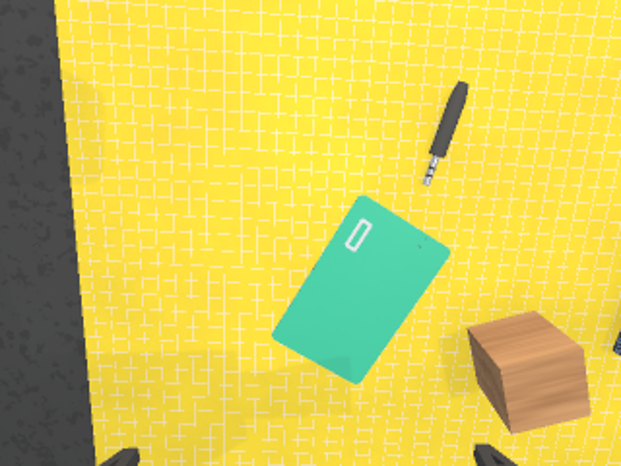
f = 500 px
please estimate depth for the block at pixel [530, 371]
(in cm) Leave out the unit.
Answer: 20.4
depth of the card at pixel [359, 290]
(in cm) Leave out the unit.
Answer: 24.7
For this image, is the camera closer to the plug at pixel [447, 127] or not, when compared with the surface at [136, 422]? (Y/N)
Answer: Y
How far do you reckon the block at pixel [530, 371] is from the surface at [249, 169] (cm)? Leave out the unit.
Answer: 15.4
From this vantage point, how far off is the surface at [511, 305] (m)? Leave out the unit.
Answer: 0.249
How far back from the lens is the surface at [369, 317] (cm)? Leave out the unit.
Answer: 25.0
